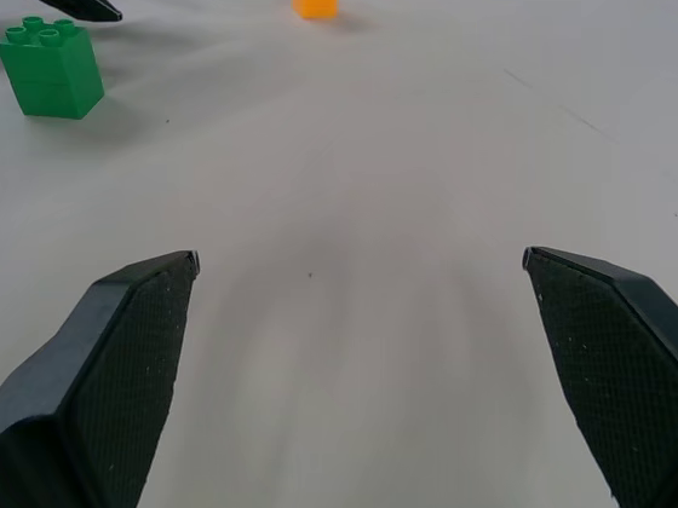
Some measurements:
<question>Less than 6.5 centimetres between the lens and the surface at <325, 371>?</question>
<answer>no</answer>
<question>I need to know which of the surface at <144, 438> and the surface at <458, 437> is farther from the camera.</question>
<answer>the surface at <458, 437></answer>
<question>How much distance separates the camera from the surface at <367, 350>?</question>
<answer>15.7 centimetres</answer>
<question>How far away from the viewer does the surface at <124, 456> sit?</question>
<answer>6.8 centimetres</answer>
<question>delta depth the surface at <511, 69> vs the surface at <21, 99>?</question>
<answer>11.3 centimetres</answer>
